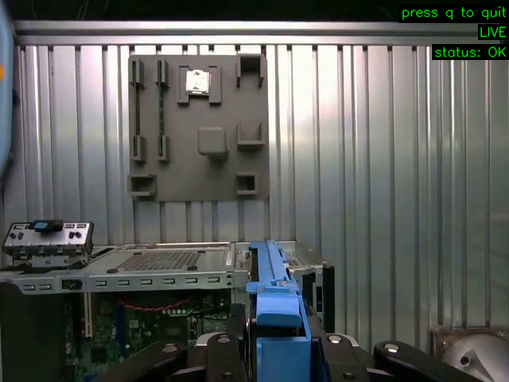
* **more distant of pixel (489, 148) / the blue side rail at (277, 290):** pixel (489, 148)
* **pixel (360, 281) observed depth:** 19.4 inches
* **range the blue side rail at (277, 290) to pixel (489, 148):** 20.9 inches
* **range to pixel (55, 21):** 18.1 inches
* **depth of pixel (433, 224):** 19.5 inches
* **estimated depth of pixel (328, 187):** 19.1 inches
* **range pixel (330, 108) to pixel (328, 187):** 4.8 inches
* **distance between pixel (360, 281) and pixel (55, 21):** 23.8 inches
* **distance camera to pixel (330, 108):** 19.1 inches
